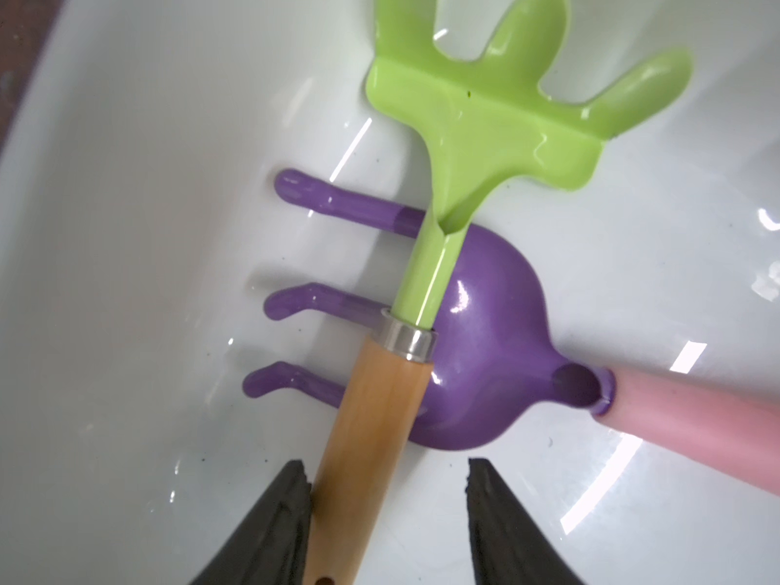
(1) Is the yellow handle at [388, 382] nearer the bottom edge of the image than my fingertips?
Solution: no
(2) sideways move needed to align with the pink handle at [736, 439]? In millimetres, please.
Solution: right: 93mm
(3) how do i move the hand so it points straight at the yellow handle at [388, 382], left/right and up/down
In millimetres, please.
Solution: left: 0mm / up: 26mm
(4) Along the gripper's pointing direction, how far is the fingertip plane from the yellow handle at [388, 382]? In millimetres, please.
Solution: ~7mm
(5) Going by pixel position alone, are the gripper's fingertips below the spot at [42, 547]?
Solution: no
